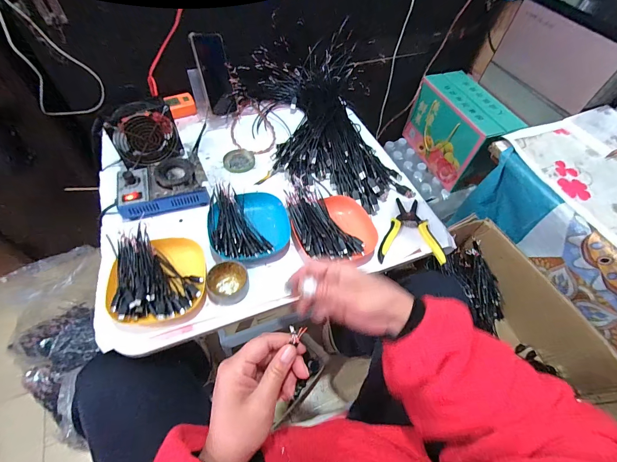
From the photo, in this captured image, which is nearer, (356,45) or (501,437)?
(501,437)

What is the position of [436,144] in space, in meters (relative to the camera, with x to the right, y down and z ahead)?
(0.427, -0.289, 1.004)

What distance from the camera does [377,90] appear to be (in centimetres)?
93.4

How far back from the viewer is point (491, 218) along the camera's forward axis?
0.777 metres

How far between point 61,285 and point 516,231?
1.105 m

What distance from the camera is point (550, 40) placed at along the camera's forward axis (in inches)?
30.41

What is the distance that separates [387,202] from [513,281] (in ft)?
1.323

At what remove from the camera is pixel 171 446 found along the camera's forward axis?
26.0 cm

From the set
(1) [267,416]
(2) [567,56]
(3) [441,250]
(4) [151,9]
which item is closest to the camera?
(1) [267,416]

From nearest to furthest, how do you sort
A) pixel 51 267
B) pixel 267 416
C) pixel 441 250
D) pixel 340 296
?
pixel 267 416, pixel 340 296, pixel 441 250, pixel 51 267

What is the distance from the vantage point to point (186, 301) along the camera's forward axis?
1.475 feet

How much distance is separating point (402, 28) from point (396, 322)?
0.828 metres

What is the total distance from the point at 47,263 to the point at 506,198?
3.985 ft

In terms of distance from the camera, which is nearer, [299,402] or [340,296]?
[340,296]

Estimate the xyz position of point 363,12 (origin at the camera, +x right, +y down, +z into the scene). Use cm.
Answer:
(14.1, -56.8, 77.9)

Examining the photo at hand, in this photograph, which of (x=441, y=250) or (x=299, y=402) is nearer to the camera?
(x=441, y=250)

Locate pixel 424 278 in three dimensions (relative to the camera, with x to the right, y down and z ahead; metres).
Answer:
(0.212, 0.088, 0.549)

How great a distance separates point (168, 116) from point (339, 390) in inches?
32.38

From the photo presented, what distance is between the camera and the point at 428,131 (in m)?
1.040

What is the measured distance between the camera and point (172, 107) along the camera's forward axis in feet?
2.312

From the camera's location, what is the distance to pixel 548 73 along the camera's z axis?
798 mm

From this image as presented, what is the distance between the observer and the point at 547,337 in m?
0.699

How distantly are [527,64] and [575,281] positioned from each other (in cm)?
60.2
